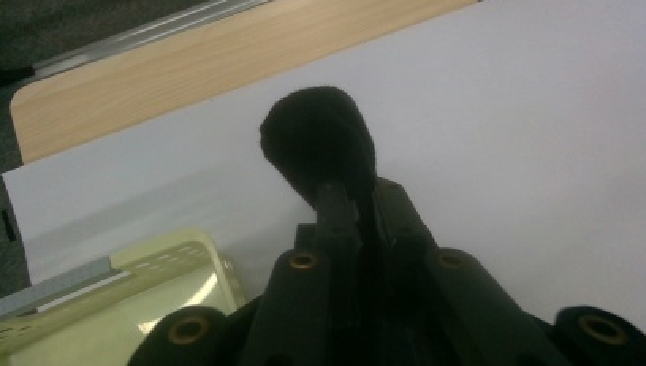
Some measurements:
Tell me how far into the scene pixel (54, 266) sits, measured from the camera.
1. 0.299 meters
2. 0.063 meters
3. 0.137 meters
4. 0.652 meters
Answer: 1
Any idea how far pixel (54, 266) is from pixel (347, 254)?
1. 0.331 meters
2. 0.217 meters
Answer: 1
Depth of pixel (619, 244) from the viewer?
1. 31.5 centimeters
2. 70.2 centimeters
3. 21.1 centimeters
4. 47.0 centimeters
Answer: 1
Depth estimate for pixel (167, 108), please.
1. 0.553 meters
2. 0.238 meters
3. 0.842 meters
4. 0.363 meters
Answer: 4
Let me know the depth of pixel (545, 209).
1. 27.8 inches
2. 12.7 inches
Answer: 2
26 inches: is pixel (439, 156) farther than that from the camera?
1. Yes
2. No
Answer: 2
